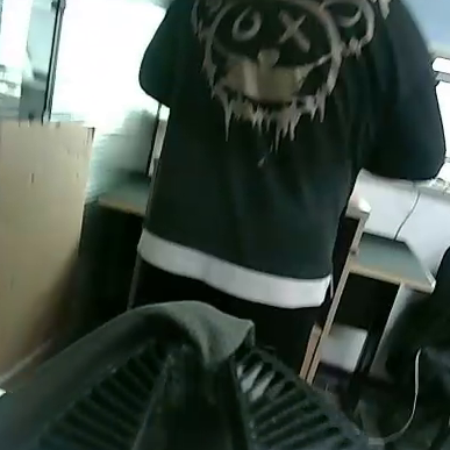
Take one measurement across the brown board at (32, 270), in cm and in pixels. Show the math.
Real size ≈ 78.8 cm
Edges: (24, 364), (45, 123)
Apparent size = √((45 - 24)² + (364 - 123)²) = 242 px
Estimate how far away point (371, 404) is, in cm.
202.8
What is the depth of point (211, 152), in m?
0.847
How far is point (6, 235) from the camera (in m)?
1.479
